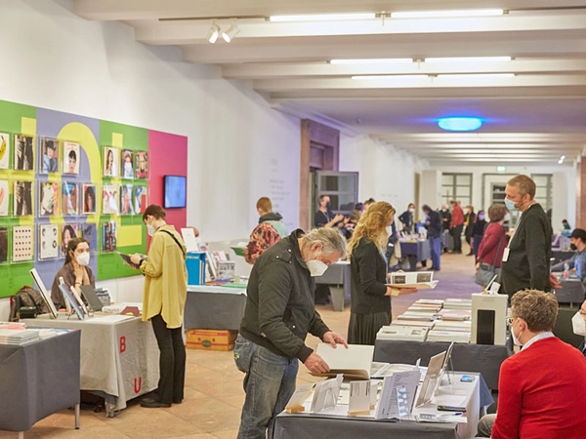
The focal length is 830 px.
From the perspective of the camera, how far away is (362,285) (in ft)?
18.3

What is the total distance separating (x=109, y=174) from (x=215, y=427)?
3181mm

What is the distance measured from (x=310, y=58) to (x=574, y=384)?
21.1 ft

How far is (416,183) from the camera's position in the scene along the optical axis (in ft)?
106

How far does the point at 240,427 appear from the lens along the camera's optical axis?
395cm

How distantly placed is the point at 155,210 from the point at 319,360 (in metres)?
2.99

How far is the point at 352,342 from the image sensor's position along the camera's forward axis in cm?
576

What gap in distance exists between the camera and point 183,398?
651cm

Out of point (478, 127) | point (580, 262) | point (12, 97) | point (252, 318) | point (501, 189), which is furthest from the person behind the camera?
point (501, 189)

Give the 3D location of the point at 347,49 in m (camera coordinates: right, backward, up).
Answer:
(0.59, -9.08, 1.86)

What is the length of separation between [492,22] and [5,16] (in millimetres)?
4303

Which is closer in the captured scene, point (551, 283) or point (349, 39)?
point (551, 283)

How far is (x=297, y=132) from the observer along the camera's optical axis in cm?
1520

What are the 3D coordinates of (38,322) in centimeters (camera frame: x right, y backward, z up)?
(-179, -585, -72)

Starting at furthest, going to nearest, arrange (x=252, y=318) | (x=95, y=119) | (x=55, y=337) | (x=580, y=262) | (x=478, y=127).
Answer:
1. (x=478, y=127)
2. (x=580, y=262)
3. (x=95, y=119)
4. (x=55, y=337)
5. (x=252, y=318)

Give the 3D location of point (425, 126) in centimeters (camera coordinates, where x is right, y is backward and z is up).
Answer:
(288, -1808, 203)

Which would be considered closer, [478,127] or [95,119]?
[95,119]

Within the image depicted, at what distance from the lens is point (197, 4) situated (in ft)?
22.9

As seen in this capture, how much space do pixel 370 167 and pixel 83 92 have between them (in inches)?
564

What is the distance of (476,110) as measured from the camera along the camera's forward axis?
14.9 meters

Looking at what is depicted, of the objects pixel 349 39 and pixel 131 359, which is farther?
pixel 349 39

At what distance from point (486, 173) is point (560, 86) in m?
25.1

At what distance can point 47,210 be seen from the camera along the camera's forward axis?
6.95 meters
